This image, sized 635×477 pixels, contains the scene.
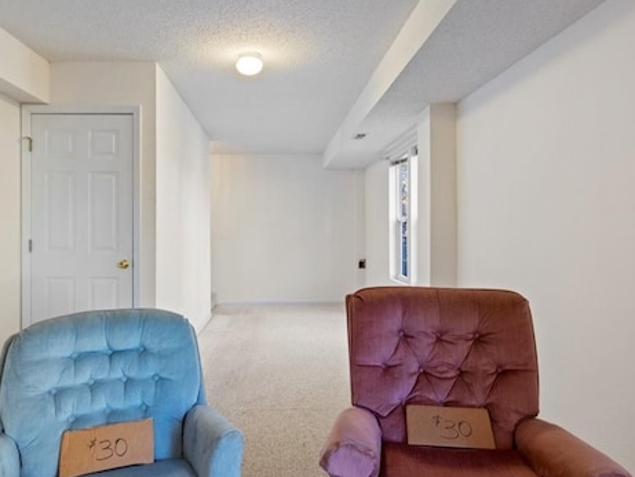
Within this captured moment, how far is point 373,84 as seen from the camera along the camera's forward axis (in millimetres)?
3868

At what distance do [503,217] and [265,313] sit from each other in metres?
4.27

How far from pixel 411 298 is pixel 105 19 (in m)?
2.44

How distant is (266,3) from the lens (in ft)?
8.54

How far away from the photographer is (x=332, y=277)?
7.64 meters

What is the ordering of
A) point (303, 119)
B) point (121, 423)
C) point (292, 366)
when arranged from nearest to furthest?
point (121, 423)
point (292, 366)
point (303, 119)

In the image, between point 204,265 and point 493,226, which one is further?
point 204,265

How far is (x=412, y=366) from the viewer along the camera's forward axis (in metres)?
1.74

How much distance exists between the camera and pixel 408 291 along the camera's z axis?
1833mm

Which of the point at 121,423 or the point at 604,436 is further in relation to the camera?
the point at 604,436

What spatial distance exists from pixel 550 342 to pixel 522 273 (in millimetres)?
456

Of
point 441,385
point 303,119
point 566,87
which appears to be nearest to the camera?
point 441,385

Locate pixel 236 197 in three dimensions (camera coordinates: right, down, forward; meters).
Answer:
(-1.35, -0.67, 7.49)

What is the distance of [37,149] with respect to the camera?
333 cm

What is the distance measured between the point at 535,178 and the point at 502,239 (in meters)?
0.53

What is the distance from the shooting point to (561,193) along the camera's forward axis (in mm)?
2504

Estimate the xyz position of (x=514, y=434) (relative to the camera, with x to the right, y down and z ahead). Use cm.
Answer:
(68, 68, 163)

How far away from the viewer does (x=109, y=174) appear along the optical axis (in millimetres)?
3381

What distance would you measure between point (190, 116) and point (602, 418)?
4369 mm

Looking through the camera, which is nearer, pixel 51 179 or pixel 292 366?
pixel 51 179

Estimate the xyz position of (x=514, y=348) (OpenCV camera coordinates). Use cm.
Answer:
(72, 40, 172)

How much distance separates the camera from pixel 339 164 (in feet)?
23.6

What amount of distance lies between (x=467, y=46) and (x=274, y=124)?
10.5 feet
